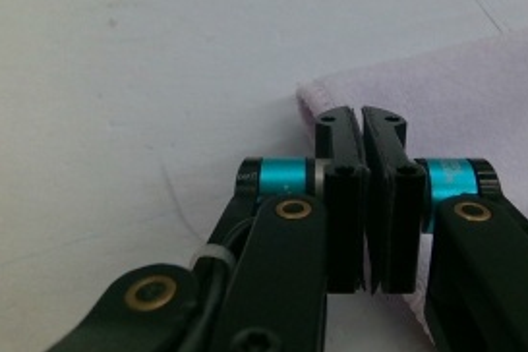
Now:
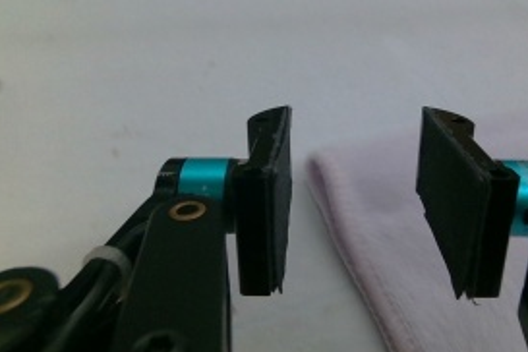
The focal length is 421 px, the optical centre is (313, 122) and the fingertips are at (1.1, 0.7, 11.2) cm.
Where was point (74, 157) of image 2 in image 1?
[70, 28]
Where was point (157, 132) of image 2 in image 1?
[155, 3]
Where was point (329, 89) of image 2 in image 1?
out of view
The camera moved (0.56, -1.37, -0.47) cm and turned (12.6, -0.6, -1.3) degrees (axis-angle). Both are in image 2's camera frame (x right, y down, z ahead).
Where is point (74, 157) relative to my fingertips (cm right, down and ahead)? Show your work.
Same point in image 1: (70, 28)
Lens distortion: small
With the camera's turn undone = (70, 28) rotated by (-12.6, 0.6, 1.3) degrees = (83, 117)
Shift in y = 117 - 157 = -40 px
Pixels from centre = 117 - 122 = -5 px
Depth = (focal length * move down - pixels from centre * move ahead) / shift = (421 * (-1.37) - (-5) * (-0.47)) / (-40) = (-576.77 - 2.35) / (-40) = -579.12 / (-40) = 14.5 cm
Right of the camera = (x - centre x) * depth / focal length = (74 - 313) * 14.5 / 421 = -8.2 cm
Down from the camera = (y - centre y) * depth / focal length = (157 - 122) * 14.5 / 421 = 1.2 cm
From the fingertips = (right, down, depth) - fingertips = (-8.2, 1.2, 14.5) - (1.1, 0.7, 11.2) = (-9.3, 0.5, 3.3) cm
If I closed now, would that point be between the fingertips? no
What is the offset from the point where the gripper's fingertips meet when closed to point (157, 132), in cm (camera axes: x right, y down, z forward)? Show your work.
Same point in image 1: (155, 3)
Lens distortion: small
With the camera's turn undone = (155, 3) rotated by (-12.6, 0.6, 1.3) degrees = (167, 96)
Shift in y = 96 - 132 = -36 px
Pixels from centre = 96 - 122 = -26 px
Depth = (focal length * move down - pixels from centre * move ahead) / shift = (421 * (-1.37) - (-26) * (-0.47)) / (-36) = (-576.77 - 12.22) / (-36) = -588.99 / (-36) = 16.4 cm
Right of the camera = (x - centre x) * depth / focal length = (157 - 313) * 16.4 / 421 = -6.1 cm
Down from the camera = (y - centre y) * depth / focal length = (132 - 122) * 16.4 / 421 = 0.4 cm
From the fingertips = (right, down, depth) - fingertips = (-6.1, 0.4, 16.4) - (1.1, 0.7, 11.2) = (-7.2, -0.3, 5.2) cm
If I closed now, would that point be between the fingertips? no
